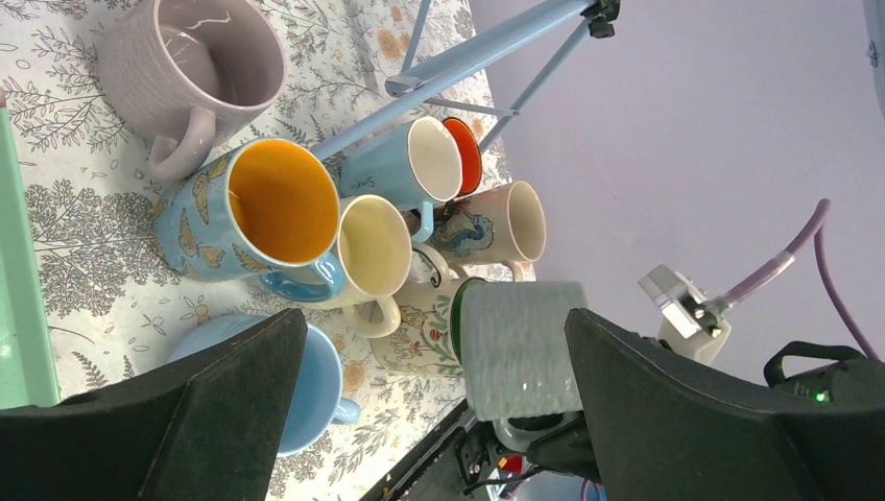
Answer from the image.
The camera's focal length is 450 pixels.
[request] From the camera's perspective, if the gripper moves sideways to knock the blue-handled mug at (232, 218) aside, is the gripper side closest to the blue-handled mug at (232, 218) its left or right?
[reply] Left
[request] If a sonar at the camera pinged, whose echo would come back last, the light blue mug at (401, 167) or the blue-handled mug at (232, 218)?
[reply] The light blue mug
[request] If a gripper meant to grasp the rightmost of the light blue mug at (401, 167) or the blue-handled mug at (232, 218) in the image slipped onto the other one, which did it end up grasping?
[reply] The blue-handled mug
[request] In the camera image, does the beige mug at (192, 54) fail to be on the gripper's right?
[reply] Yes
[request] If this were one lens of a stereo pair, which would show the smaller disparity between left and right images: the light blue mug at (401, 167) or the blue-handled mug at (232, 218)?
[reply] The light blue mug
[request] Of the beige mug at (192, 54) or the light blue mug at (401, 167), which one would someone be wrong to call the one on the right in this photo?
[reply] The beige mug
